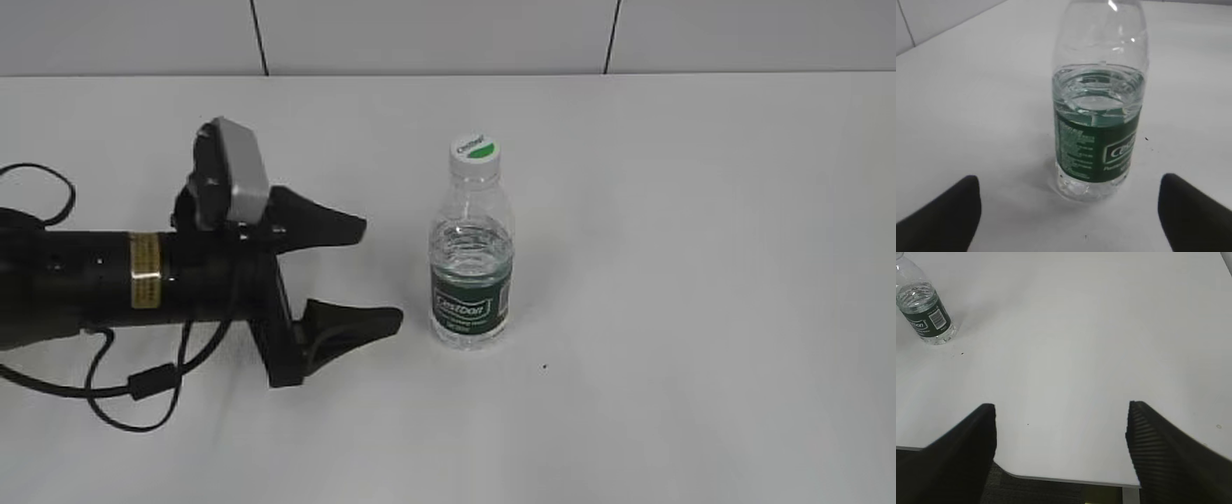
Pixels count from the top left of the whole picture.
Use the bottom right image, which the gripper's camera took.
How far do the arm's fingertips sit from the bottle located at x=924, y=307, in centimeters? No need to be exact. about 37 centimetres
